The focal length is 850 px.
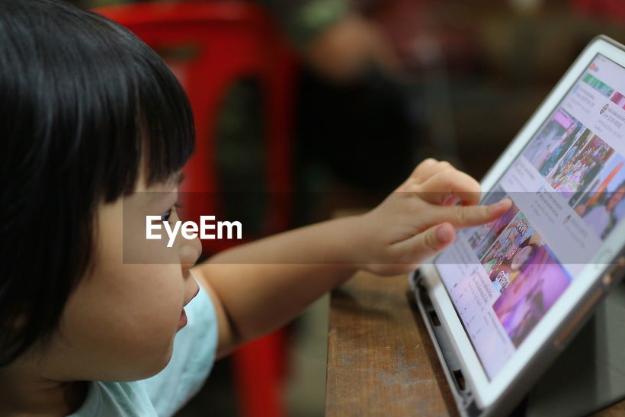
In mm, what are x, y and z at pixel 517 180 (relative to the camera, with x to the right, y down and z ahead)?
(153, -21, 650)

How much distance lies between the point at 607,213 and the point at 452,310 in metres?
0.17

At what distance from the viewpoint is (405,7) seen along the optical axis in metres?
2.56

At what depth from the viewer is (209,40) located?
1419 mm

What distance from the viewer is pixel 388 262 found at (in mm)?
727

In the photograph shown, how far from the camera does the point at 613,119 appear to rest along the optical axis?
53 cm

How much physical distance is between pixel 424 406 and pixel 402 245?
0.21 meters

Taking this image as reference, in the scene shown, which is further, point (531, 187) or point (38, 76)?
point (531, 187)

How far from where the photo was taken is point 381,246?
723mm

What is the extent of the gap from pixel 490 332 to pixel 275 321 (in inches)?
11.9

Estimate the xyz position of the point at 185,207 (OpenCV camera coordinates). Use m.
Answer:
(-0.20, 0.00, 1.31)

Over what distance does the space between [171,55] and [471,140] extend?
136 centimetres

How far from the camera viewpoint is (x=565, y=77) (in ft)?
2.21

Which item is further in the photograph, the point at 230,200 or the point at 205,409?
the point at 205,409

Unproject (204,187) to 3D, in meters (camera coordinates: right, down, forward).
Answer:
(-0.19, -0.04, 1.47)

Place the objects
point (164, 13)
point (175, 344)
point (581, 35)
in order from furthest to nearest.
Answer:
point (581, 35), point (164, 13), point (175, 344)

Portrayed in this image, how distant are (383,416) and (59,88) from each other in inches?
10.8

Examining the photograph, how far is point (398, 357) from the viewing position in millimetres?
591

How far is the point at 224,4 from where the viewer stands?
4.72 feet

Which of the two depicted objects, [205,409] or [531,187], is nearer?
[531,187]

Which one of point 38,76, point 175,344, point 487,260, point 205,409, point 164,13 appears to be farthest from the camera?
point 205,409

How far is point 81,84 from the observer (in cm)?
51

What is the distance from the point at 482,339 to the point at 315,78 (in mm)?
1203
